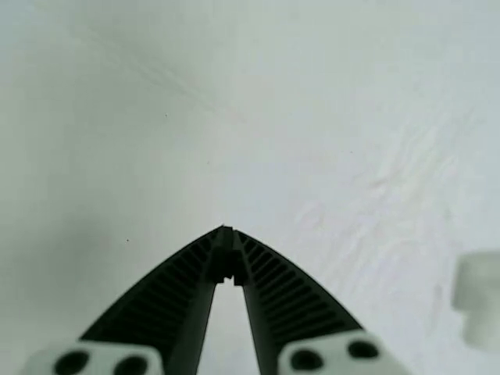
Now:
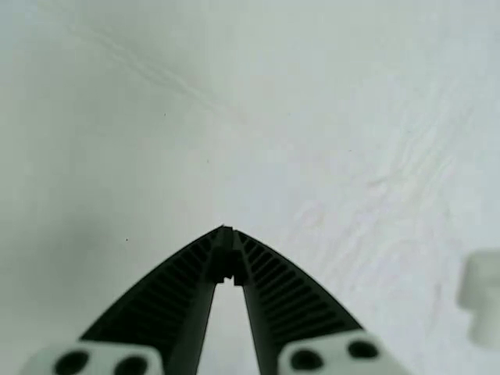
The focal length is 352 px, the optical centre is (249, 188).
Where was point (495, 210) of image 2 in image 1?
[495, 211]
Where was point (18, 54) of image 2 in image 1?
[18, 54]
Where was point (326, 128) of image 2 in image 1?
[326, 129]
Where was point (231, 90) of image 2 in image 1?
[231, 90]
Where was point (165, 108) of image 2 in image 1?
[165, 108]
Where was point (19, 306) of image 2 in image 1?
[19, 306]
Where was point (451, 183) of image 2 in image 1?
[452, 184]
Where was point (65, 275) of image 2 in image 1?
[65, 275]
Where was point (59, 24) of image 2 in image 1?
[59, 24]
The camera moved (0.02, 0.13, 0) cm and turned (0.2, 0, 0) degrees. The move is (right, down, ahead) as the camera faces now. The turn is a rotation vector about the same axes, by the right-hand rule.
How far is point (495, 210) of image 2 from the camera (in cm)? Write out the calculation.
Same point in image 1: (495, 211)
Lens distortion: small
With the camera's turn undone = (495, 211) rotated by (-0.2, 0, 0) degrees = (495, 212)
Shift in y = 212 - 210 = 2 px, too small to triangulate
Estimated depth ≈ 21.6 cm
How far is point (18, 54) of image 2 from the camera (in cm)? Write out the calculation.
Same point in image 1: (18, 54)
Lens distortion: small
With the camera's turn undone = (18, 54) rotated by (-0.2, 0, 0) degrees = (18, 55)
Shift in y = 55 - 54 = 1 px, too small to triangulate
Estimated depth ≈ 23.8 cm
